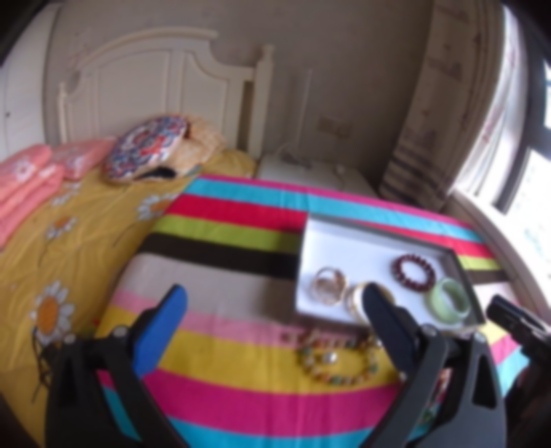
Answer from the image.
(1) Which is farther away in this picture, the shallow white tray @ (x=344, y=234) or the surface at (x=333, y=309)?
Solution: the shallow white tray @ (x=344, y=234)
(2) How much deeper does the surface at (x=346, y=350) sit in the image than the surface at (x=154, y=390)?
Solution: 6.0 centimeters
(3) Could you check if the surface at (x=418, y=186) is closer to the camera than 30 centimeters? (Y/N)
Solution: N
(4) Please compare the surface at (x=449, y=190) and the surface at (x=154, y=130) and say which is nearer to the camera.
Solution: the surface at (x=449, y=190)
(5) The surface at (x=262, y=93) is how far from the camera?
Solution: 83.6 centimeters
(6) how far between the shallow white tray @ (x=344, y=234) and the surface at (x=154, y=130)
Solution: 76.0 centimeters
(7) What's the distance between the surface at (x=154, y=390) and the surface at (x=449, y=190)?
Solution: 86.0 centimeters
